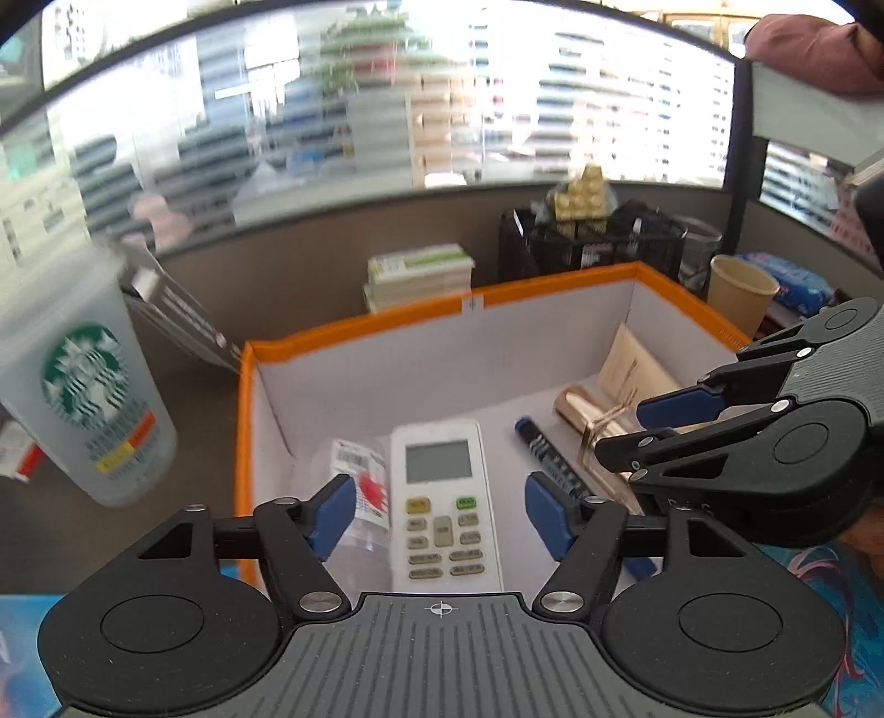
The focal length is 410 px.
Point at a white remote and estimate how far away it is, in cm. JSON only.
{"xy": [442, 497], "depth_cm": 21.7}
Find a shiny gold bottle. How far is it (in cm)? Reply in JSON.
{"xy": [580, 408], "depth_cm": 27.1}
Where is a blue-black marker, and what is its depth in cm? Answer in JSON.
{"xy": [546, 452], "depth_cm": 27.1}
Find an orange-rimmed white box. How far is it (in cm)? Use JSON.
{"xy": [353, 331], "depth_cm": 23.8}
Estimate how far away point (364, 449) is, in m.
0.227
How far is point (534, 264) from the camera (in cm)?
35.8
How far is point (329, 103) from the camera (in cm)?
29.4
